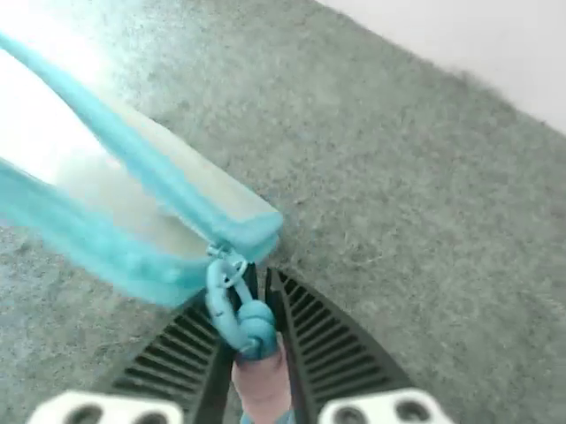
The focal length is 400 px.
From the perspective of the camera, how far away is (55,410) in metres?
0.07

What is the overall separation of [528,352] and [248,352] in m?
0.24

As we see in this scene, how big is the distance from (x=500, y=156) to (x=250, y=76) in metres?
0.25

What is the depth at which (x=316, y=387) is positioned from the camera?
0.09 m

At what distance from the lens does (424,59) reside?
42.1cm

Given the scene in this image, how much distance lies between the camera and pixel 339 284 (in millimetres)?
288

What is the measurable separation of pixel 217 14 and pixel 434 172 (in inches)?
12.07

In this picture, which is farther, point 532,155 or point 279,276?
point 532,155

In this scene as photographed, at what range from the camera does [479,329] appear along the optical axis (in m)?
0.28

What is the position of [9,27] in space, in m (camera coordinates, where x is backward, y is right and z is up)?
(-0.443, -0.316, 0.208)

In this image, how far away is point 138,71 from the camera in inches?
16.08

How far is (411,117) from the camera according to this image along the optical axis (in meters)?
0.38

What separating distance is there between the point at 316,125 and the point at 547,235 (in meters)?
0.21

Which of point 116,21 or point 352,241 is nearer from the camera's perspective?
point 352,241

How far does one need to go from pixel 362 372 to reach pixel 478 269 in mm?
245

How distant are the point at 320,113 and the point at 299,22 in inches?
5.51

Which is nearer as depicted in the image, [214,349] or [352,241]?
[214,349]

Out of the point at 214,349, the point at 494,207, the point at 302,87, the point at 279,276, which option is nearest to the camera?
the point at 214,349

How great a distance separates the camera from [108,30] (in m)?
0.44

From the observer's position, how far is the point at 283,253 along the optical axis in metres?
0.30

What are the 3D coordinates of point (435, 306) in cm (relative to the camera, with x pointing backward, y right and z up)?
(-28.3, 10.2, -6.6)

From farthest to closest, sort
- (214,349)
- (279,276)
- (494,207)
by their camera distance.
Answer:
(494,207) → (279,276) → (214,349)

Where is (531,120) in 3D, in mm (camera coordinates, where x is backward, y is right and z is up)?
(-387, 232, 89)
